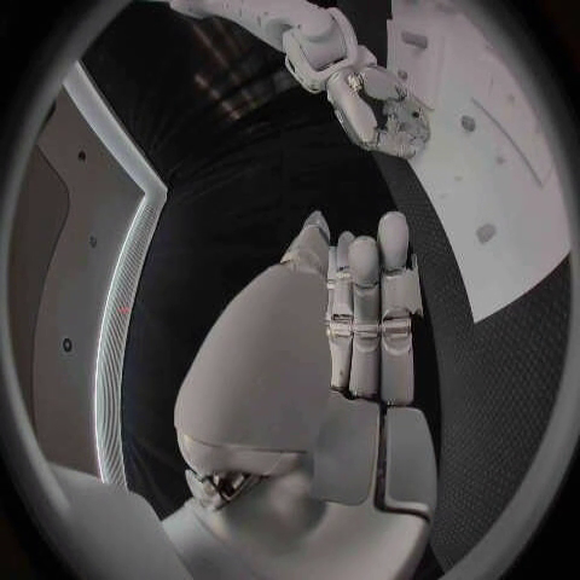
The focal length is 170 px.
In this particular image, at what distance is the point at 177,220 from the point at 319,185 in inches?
46.38

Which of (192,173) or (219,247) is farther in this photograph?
(192,173)

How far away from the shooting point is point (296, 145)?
993 mm

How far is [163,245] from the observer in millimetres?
1119

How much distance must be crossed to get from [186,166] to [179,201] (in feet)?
0.964

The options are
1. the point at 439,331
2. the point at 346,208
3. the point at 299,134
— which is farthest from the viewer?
the point at 299,134

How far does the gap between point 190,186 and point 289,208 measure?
3.709 ft

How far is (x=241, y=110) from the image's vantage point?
0.945 metres

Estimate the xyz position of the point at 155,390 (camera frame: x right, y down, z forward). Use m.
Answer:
(-0.826, 0.490, 0.720)

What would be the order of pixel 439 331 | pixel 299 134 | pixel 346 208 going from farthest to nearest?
pixel 299 134, pixel 346 208, pixel 439 331

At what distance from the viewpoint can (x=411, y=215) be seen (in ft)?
0.924

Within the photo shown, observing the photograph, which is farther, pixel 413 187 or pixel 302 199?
pixel 302 199

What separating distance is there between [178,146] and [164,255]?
0.806 m

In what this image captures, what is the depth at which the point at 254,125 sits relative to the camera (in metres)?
1.054

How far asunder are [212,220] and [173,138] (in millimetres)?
839

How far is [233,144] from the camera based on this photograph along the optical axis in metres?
1.161

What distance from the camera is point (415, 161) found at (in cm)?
22.6

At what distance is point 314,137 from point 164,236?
4.498ft

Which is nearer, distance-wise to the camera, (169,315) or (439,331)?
(439,331)

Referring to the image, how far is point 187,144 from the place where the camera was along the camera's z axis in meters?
1.068

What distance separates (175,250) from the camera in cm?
103.2

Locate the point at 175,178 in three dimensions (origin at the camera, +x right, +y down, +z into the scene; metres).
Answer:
(-1.207, -0.924, 1.316)

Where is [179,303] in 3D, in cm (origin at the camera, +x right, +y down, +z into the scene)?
(-68.1, 6.9, 86.3)
